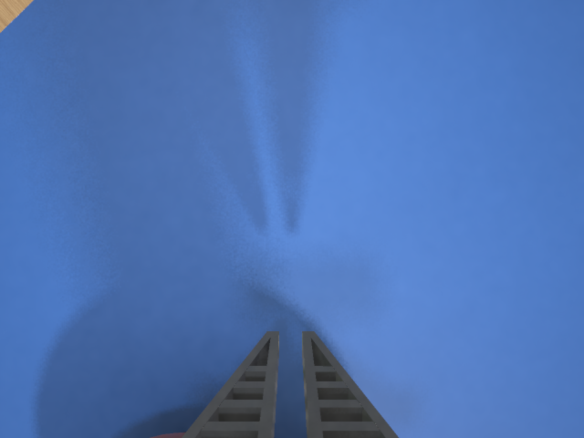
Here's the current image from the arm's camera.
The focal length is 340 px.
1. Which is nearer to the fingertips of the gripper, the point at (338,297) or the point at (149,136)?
the point at (338,297)
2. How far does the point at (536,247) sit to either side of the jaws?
right by 0.122 m
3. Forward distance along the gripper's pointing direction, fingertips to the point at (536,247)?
0.039 m
